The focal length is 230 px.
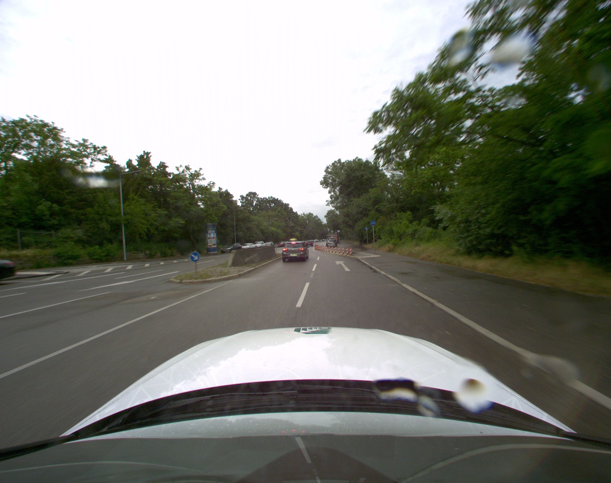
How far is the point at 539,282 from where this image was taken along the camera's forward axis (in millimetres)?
6341

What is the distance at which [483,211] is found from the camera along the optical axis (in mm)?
9775

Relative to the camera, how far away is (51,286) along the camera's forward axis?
883 centimetres

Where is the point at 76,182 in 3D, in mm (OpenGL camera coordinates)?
(-22625, 5514, -22128)

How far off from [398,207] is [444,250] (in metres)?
17.6

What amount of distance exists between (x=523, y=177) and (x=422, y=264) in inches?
230

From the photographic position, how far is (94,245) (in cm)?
2206

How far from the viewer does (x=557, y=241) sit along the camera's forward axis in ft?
23.3

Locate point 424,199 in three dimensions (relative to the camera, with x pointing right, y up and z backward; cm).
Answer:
(1548, 535, -3078)

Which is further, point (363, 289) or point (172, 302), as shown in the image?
point (363, 289)

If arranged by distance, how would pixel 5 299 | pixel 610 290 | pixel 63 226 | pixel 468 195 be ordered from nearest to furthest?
pixel 610 290 → pixel 5 299 → pixel 468 195 → pixel 63 226

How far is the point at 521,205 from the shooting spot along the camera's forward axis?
8053 mm

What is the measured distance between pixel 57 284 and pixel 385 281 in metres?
13.2

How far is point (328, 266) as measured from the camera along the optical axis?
519 inches

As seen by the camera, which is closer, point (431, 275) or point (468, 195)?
point (431, 275)

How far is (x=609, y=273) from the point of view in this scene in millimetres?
5663

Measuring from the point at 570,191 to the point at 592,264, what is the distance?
7.89 ft

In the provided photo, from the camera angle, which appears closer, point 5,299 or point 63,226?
point 5,299

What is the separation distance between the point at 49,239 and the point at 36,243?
901mm

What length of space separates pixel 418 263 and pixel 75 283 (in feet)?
51.4

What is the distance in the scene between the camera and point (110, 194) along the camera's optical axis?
2237cm

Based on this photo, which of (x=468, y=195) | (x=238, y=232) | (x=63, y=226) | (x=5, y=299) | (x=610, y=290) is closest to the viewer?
(x=610, y=290)

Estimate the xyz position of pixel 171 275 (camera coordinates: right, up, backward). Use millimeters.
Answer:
(-6935, -1723, -11423)
